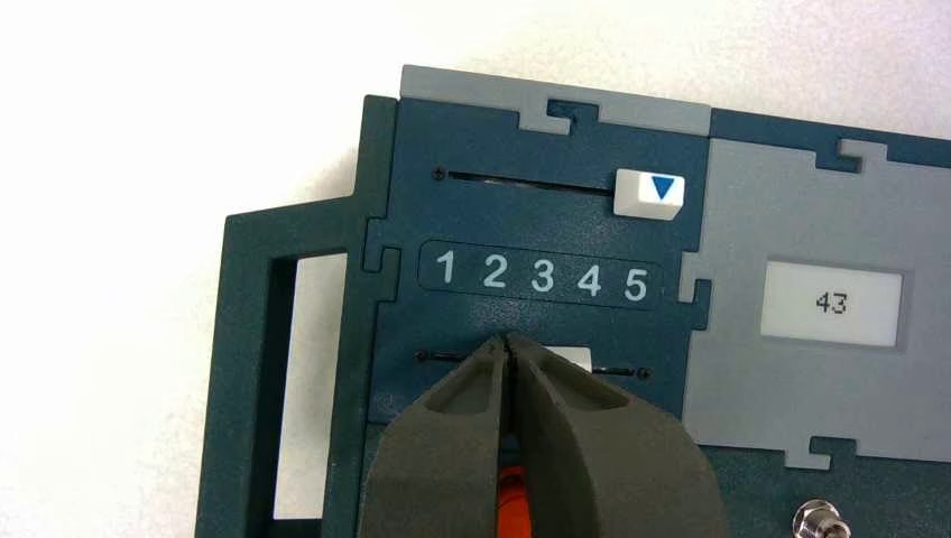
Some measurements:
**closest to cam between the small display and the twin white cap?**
The twin white cap.

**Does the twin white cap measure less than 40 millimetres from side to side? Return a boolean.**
True

